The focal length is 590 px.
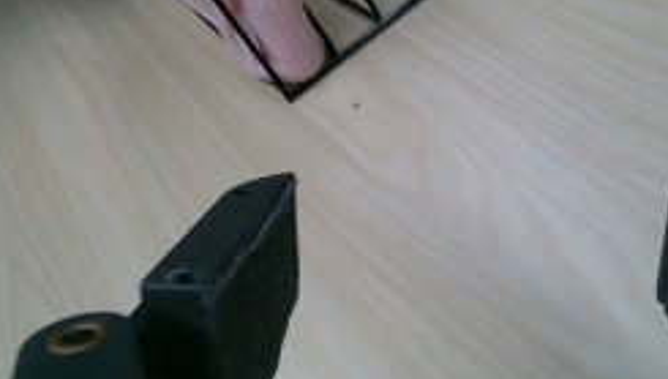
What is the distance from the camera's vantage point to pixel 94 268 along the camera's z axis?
0.295 meters

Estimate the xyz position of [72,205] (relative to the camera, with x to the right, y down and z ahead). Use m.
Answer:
(-0.132, 0.008, 0.327)

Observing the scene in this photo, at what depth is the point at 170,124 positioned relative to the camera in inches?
13.16

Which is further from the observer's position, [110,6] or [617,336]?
[110,6]

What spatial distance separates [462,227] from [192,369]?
6.73 inches

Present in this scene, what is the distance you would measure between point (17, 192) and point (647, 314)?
0.323m

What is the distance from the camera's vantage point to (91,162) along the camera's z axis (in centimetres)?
34.2

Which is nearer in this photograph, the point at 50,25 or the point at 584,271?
the point at 584,271

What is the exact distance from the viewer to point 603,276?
0.645ft

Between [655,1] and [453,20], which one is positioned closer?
[655,1]

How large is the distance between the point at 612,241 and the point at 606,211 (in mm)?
13

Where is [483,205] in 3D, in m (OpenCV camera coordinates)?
(0.060, 0.007, 0.231)

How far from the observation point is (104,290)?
284 mm

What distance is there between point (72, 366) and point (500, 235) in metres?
0.180

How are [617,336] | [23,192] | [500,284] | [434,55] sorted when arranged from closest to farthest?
[617,336]
[500,284]
[434,55]
[23,192]

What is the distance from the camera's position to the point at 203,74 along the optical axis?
34.9cm

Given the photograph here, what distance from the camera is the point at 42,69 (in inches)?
16.51

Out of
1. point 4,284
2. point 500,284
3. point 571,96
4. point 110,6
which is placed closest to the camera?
point 500,284

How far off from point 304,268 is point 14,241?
168mm

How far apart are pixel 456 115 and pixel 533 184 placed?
2.04 inches

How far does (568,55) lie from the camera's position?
25.6cm

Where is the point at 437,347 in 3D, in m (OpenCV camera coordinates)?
(0.037, 0.056, 0.208)

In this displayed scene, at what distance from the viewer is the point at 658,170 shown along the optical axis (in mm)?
209
